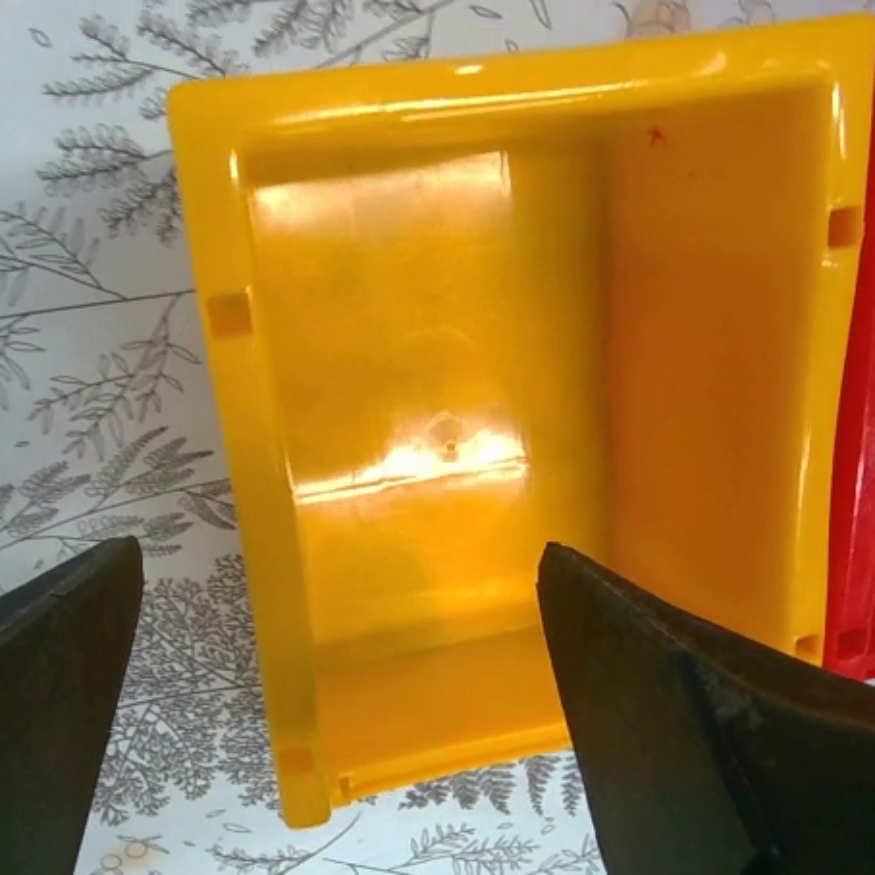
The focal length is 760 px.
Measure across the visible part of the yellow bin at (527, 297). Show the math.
True span ≈ 12.7 cm
Edge pixels: (229, 456), (837, 393)
Apparent span = √((837 − 229)² + (456 − 393)²) = 611 px
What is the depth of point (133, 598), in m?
0.145
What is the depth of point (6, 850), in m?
0.091
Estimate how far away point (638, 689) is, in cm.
9.9
